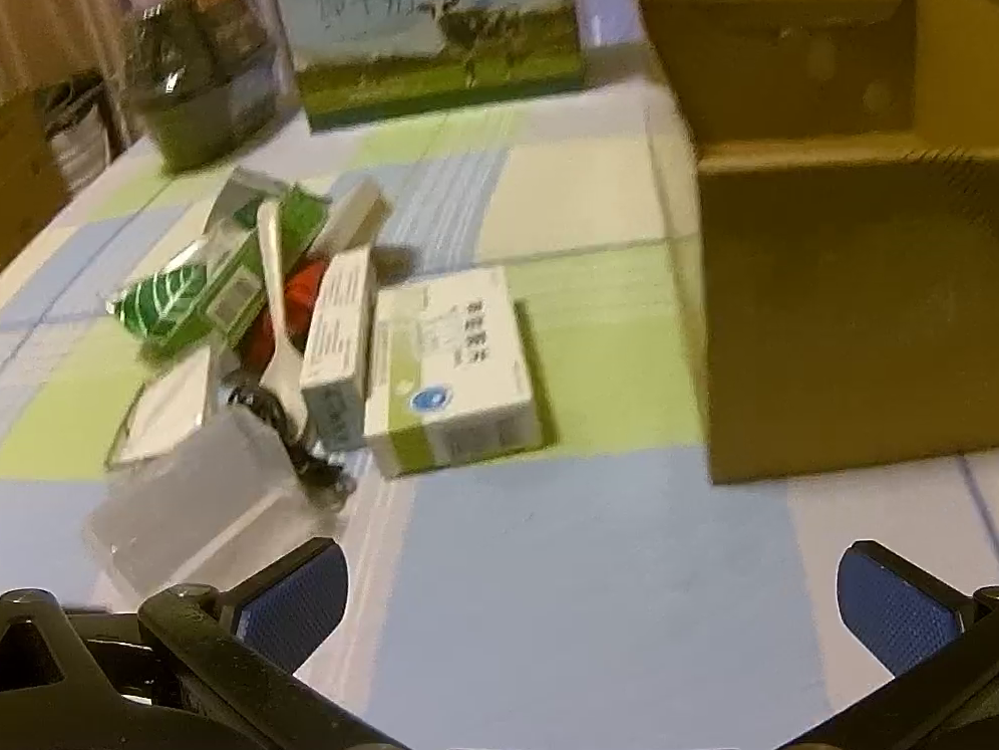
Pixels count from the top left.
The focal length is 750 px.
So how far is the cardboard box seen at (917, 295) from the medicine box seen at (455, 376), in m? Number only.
0.187
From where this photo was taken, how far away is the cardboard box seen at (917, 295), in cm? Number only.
22.7
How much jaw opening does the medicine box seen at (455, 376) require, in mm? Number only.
70
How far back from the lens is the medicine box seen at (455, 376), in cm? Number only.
31.5
